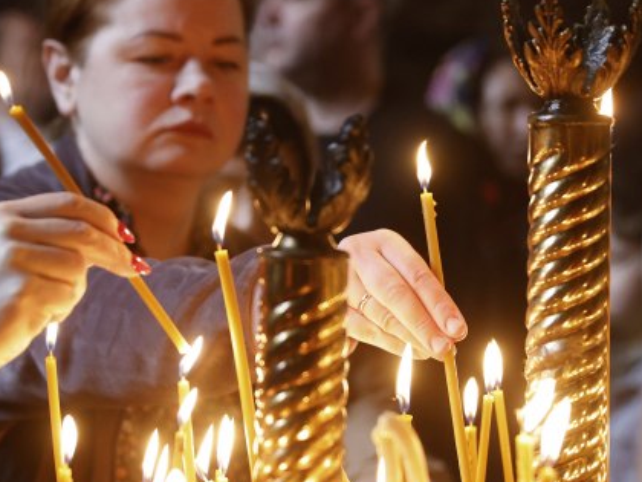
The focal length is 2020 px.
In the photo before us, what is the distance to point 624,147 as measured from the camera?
16.6 ft

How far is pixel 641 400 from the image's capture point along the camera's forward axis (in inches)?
142

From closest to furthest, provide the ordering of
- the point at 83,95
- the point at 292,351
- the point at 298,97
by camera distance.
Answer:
1. the point at 292,351
2. the point at 83,95
3. the point at 298,97

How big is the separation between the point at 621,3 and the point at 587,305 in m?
3.65

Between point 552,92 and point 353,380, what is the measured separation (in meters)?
1.54

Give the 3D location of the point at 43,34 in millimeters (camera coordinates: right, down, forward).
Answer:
(-371, -275, 2726)

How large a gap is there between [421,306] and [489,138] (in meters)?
2.90

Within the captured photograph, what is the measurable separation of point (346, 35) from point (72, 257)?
8.46ft

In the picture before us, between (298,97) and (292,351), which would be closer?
(292,351)

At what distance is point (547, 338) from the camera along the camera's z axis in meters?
1.53

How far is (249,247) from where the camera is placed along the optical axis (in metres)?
2.88

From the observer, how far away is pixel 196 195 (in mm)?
2693

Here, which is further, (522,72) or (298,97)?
(298,97)

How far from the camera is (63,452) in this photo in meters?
1.54

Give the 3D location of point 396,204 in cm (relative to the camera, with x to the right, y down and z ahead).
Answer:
(13, -6, 340)

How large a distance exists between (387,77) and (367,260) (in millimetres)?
3006

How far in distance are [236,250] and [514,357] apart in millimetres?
537

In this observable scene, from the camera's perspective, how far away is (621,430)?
13.3 feet

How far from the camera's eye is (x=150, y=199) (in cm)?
260

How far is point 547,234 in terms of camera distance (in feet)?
5.02

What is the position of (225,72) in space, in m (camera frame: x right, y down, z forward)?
(-0.12, -0.21, 2.60)

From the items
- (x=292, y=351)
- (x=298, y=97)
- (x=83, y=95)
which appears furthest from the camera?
(x=298, y=97)
